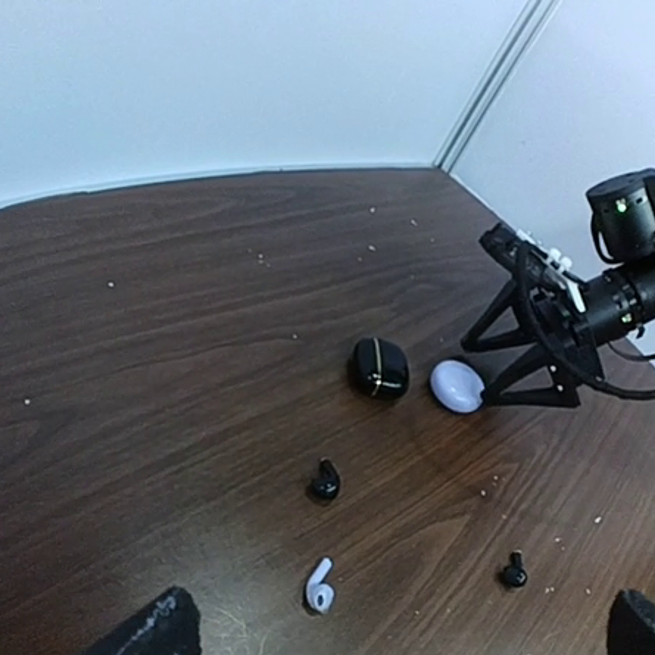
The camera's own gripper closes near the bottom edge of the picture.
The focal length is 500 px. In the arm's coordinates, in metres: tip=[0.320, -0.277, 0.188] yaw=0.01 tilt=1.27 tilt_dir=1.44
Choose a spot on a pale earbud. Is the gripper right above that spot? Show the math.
Pale earbud: at (318, 592)
Where the gripper would land: below the image
Gap right in the image: about 0.024 m
Gap up in the image: about 0.069 m
Image right, in the arm's axes = (cos(yaw), sin(yaw)) = (cos(0.01), sin(0.01)) = (1.000, 0.010)
Image up, in the arm's axes = (-sin(yaw), cos(yaw)) = (-0.010, 1.000)
Move = gap right * image right + gap up * image up = 0.024 * (1.000, 0.010) + 0.069 * (-0.010, 1.000) = (0.023, 0.069) m
Goal = tip + move = (0.320, -0.277) + (0.023, 0.069) = (0.343, -0.208) m
Distance to move = sqrt(0.023^2 + 0.069^2) = 0.073 m
Lined up (within 0.02 m)? 0.073 >= 0.02, so no
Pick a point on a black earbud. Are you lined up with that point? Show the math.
Black earbud: at (324, 486)
Where the gripper would land: below the image
Gap right in the image: about 0.020 m
Gap up in the image: about 0.139 m
Image right, in the arm's axes = (cos(yaw), sin(yaw)) = (cos(0.01), sin(0.01)) = (1.000, 0.010)
Image up, in the arm's axes = (-sin(yaw), cos(yaw)) = (-0.010, 1.000)
Move = gap right * image right + gap up * image up = 0.020 * (1.000, 0.010) + 0.139 * (-0.010, 1.000) = (0.019, 0.139) m
Goal = tip + move = (0.320, -0.277) + (0.019, 0.139) = (0.339, -0.138) m
Distance to move = sqrt(0.019^2 + 0.139^2) = 0.140 m
Lined up (within 0.02 m)? 0.140 >= 0.02, so no
